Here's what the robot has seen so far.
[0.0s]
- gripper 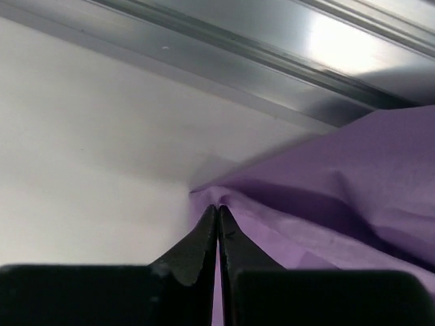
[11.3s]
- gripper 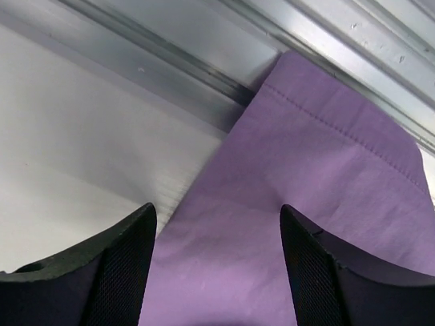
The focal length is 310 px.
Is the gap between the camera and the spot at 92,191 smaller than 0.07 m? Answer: no
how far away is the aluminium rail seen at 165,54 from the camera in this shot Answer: 0.129 m
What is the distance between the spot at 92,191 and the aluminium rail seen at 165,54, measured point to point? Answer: 0.071 m
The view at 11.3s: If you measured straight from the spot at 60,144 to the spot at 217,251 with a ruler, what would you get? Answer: 0.092 m
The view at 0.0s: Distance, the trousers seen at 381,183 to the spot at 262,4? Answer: 0.094 m
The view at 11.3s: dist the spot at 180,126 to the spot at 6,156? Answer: 0.077 m
